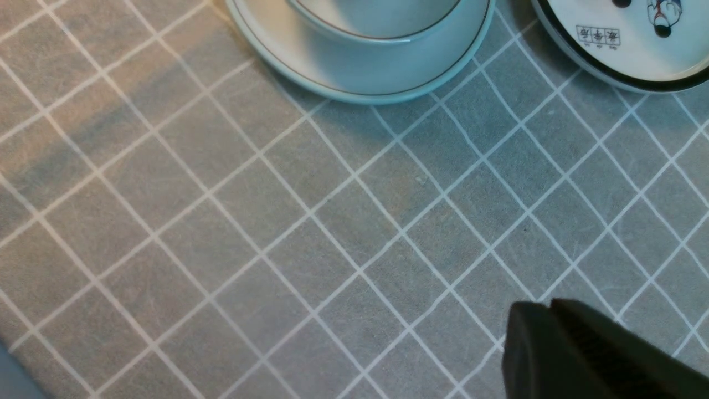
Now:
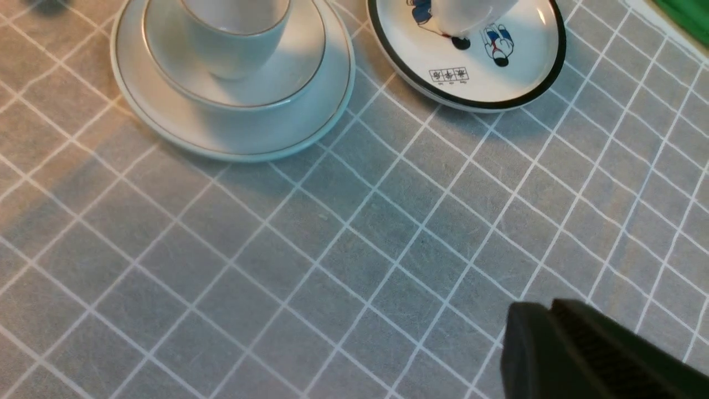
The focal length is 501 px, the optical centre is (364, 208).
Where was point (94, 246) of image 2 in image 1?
[168, 167]
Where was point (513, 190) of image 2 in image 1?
[639, 189]
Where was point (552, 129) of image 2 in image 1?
[700, 125]
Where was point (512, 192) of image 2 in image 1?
[638, 190]
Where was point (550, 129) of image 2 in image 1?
[698, 125]
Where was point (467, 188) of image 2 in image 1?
[589, 177]
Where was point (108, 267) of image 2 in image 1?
[179, 193]
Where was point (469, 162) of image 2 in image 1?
[599, 146]
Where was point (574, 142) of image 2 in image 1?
out of view
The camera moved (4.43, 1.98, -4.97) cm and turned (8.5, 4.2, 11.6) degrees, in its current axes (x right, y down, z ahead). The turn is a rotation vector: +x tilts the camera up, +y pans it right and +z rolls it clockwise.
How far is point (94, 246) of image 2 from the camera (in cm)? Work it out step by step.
In image 1: (168, 167)
Lens distortion: small
With the camera's turn undone = (168, 167) rotated by (-8.5, -4.2, -11.6) degrees = (127, 286)
Disparity in y = 286 - 246 = 40 px
Pixels from centre = 286 - 208 = 78 px
Depth = (focal length × move down - pixels from centre × move ahead) / disparity = (501 × 1.98 - 78 × (-4.97)) / 40 = (991.98 - (-387.66)) / 40 = 1379.64 / 40 = 34.5 cm
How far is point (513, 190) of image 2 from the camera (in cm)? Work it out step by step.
In image 1: (639, 189)
Lens distortion: small
With the camera's turn undone = (639, 189) rotated by (-8.5, -4.2, -11.6) degrees = (591, 213)
Disparity in x = 591 - 513 = 78 px
Pixels from centre = 591 - 364 = 227 px
Depth = (focal length × move right - pixels from centre × move ahead) / disparity = (501 × 4.43 - 227 × (-4.97)) / 78 = (2219.43 - (-1128.19)) / 78 = 3347.62 / 78 = 42.9 cm
